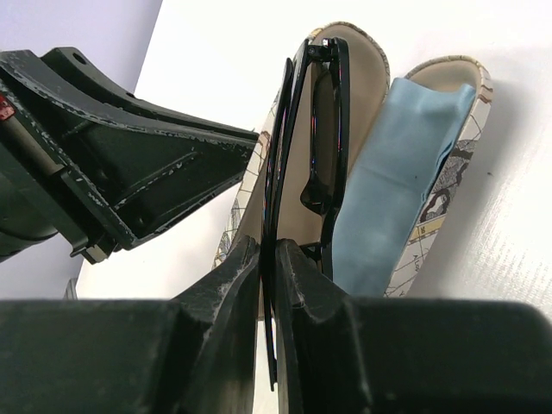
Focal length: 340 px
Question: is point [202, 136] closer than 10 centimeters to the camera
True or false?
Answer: false

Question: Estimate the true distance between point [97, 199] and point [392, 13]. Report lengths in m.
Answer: Just about 0.202 meters.

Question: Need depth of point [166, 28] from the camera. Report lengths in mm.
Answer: It's 551 millimeters away.

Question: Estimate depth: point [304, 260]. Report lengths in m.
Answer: Point [304, 260] sits about 0.113 meters away.

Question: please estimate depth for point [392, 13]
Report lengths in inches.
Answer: Roughly 8.3 inches from the viewpoint.

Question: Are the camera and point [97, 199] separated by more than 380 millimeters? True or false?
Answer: false

